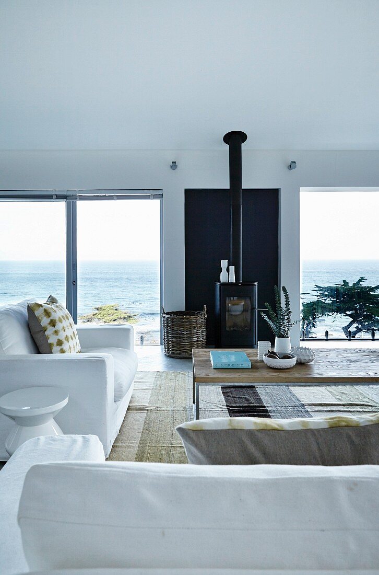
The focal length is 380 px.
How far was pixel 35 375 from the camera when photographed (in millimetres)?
2027

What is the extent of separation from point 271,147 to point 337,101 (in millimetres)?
1051

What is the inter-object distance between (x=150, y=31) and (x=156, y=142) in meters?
1.78

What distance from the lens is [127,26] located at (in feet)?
9.82

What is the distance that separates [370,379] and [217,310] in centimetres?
257

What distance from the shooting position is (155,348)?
5109 mm

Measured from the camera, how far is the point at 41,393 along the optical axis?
1.92 m

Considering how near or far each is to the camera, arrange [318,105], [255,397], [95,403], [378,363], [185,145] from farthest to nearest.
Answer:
[185,145] > [318,105] > [255,397] > [378,363] > [95,403]

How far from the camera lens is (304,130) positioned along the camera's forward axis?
4559mm

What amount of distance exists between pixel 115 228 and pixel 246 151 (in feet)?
6.67

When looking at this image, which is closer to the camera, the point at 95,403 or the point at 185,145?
the point at 95,403

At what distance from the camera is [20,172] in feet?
16.5

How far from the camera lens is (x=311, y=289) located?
17.7 ft

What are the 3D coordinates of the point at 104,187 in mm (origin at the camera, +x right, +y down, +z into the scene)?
(-1129, -1315, 5027)

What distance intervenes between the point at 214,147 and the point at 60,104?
1.91 m

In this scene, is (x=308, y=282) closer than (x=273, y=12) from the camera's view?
No

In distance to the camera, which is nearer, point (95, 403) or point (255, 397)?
point (95, 403)

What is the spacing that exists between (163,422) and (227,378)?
2.36 ft

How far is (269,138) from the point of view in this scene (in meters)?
4.72

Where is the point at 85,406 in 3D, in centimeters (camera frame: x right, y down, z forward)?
(-55, 63, 203)

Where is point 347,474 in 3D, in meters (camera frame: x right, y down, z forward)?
(0.23, 0.28, 0.56)

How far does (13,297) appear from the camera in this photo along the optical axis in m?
5.36

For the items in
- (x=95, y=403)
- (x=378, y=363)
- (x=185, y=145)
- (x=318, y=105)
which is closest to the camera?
(x=95, y=403)
